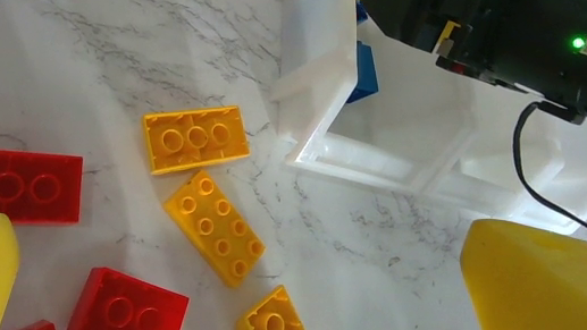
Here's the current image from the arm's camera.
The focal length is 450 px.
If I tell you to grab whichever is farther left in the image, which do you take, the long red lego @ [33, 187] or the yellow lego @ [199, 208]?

the long red lego

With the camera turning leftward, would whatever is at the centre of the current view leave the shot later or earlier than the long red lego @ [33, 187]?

earlier

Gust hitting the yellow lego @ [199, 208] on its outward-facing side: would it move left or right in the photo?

right

